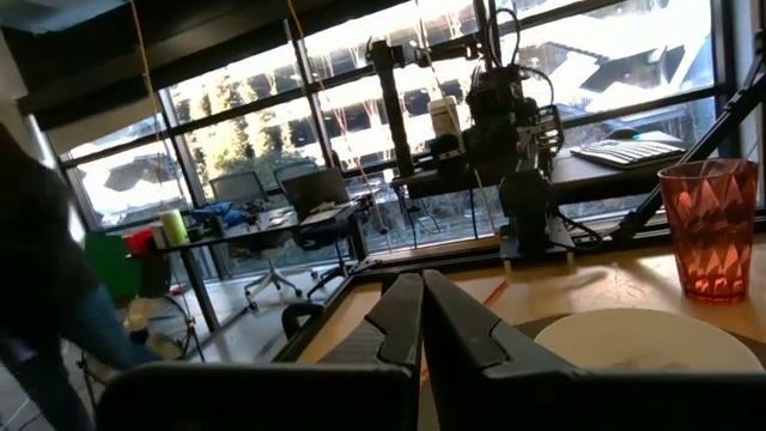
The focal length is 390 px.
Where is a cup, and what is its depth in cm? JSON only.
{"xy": [709, 187], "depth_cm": 43.8}
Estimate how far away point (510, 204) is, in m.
0.71
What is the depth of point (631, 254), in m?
0.65
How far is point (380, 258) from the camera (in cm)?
93.5
